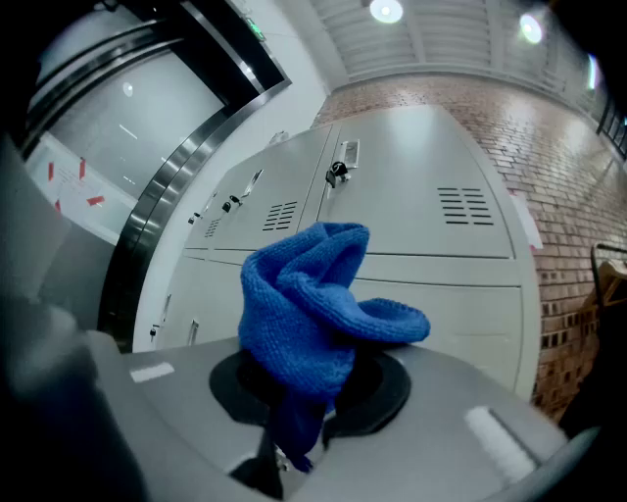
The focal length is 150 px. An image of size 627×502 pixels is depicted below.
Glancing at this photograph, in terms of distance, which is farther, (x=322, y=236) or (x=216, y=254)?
(x=216, y=254)

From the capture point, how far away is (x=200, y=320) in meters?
0.26

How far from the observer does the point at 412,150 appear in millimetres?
201

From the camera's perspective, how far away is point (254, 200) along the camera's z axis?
0.35 m

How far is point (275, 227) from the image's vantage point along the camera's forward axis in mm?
260

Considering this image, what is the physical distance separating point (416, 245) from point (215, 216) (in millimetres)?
550

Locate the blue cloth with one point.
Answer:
(313, 304)

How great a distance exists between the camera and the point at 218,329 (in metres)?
0.22

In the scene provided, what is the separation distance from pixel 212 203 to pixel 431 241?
70.2cm

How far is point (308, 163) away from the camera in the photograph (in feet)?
1.03

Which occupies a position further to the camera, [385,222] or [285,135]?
[285,135]

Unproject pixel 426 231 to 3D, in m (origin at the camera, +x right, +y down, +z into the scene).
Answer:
(0.128, -0.021, 0.145)

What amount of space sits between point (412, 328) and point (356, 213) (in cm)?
16.7

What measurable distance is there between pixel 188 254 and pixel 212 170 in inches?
18.66

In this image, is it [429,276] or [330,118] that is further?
[330,118]

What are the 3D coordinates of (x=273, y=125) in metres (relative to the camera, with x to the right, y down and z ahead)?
(-0.324, -1.002, 0.955)

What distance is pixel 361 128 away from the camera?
29.7cm

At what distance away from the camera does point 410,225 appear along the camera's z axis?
157 millimetres
